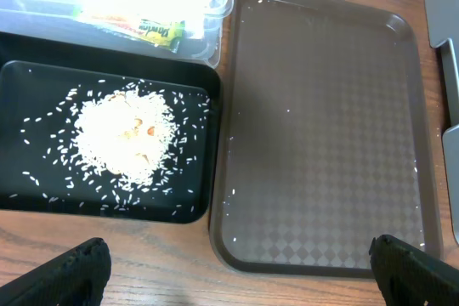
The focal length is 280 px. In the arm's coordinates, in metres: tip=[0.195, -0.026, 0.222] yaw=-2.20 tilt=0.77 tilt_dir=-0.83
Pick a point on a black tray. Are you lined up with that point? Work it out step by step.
Black tray: at (24, 70)
Spot straight below the gripper: (196, 240)
Error right in the image ≈ -0.217 m
Error up in the image ≈ 0.191 m
Image right, in the arm's axes = (cos(yaw), sin(yaw)) = (cos(-2.20), sin(-2.20)) = (-0.589, -0.808)
Image up, in the arm's axes = (-sin(yaw), cos(yaw)) = (0.808, -0.589)
Move = error right * image right + error up * image up = -0.217 * (-0.589, -0.808) + 0.191 * (0.808, -0.589) = (0.282, 0.063) m
Goal = tip + move = (0.195, -0.026) + (0.282, 0.063) = (0.477, 0.037) m
Distance to move = sqrt(0.282^2 + 0.063^2) = 0.289 m
Lined up (within 0.02 m)? 0.289 >= 0.02, so no
